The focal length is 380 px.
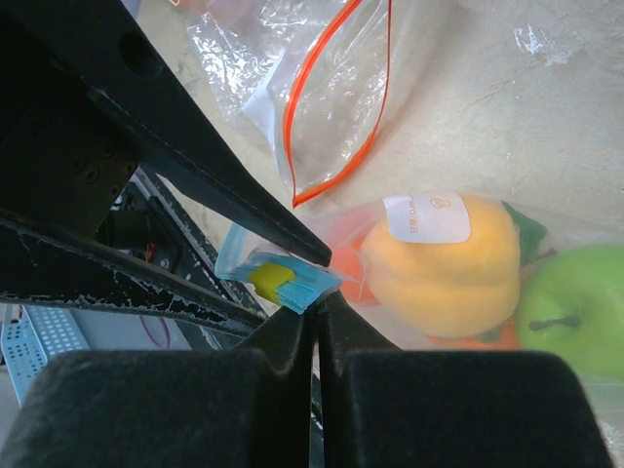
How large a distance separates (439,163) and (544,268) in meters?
0.145

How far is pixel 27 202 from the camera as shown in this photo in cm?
10.4

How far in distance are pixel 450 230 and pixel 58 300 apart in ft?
0.509

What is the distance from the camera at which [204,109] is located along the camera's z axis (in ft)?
1.734

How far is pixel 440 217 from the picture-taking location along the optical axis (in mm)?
183

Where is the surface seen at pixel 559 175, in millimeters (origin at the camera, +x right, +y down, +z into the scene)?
(166, -44, 262)

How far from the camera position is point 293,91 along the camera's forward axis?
0.287m

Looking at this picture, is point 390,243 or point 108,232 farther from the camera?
point 108,232

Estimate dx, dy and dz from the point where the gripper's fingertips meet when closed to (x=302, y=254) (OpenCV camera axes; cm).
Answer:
(-0.4, -1.1, -2.9)

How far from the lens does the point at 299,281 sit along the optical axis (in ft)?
0.362

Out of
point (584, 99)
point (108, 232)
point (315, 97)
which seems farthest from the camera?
point (108, 232)

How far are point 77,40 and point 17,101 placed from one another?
29mm

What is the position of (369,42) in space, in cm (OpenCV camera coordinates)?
(4.7, -18.2, 35.2)

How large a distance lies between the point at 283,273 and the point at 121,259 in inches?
1.70

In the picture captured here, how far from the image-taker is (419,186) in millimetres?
328

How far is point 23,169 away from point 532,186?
0.951ft

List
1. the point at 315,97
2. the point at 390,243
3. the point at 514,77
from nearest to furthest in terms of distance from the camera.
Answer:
the point at 390,243, the point at 514,77, the point at 315,97

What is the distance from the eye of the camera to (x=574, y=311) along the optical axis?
0.179 meters

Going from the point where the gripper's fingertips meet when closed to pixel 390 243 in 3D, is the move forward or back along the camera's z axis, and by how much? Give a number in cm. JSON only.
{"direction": "forward", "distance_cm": 3.6}

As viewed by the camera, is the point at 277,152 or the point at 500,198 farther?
the point at 277,152

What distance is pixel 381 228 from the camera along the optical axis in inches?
7.50

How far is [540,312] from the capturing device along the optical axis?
7.41 inches

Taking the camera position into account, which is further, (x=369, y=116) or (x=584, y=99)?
(x=369, y=116)

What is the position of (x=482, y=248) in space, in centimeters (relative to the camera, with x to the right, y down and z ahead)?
(7.6, 0.4, 17.7)

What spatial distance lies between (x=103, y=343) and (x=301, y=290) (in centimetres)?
80.0

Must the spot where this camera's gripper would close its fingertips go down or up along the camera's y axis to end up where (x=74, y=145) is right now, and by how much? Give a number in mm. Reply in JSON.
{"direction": "up", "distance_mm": 42}

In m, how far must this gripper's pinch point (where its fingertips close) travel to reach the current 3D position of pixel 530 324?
0.118
